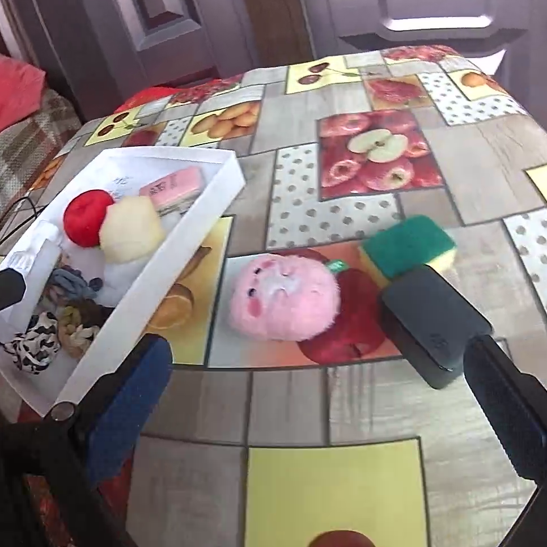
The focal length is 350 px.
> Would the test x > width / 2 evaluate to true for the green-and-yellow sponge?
yes
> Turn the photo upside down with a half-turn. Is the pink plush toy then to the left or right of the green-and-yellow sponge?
right
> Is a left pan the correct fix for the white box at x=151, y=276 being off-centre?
yes
